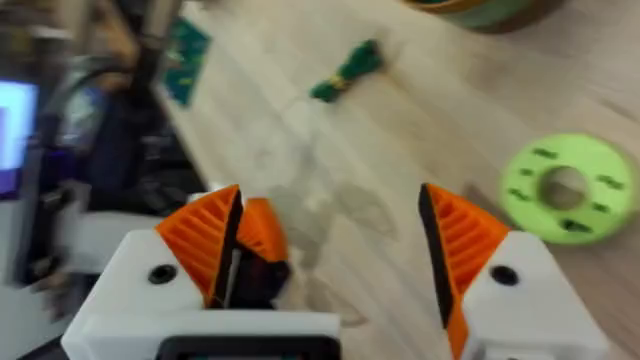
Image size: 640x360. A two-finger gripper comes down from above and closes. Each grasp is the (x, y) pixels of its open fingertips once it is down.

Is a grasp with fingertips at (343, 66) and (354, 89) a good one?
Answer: Yes

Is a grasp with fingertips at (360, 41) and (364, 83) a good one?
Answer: Yes

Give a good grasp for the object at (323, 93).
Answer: [[340, 59], [356, 97]]

